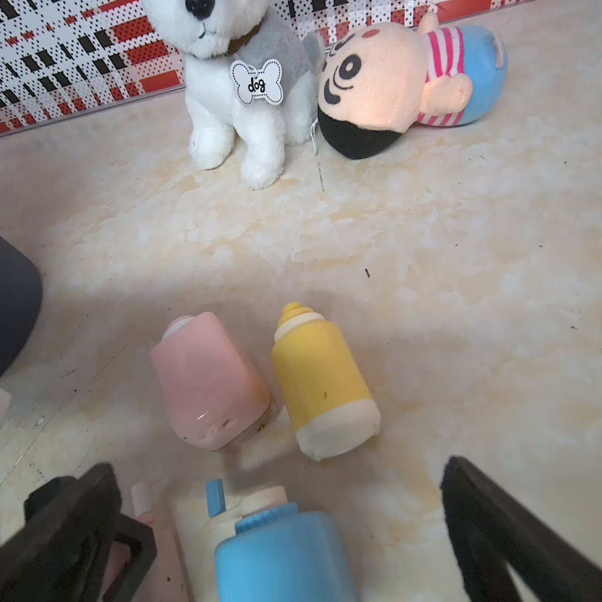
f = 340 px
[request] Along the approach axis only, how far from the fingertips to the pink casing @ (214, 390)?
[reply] Approximately 9.7 centimeters
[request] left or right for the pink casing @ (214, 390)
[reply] Left
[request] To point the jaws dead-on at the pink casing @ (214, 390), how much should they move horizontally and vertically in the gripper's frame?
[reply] Left: 3.9 centimeters and down: 5.1 centimeters
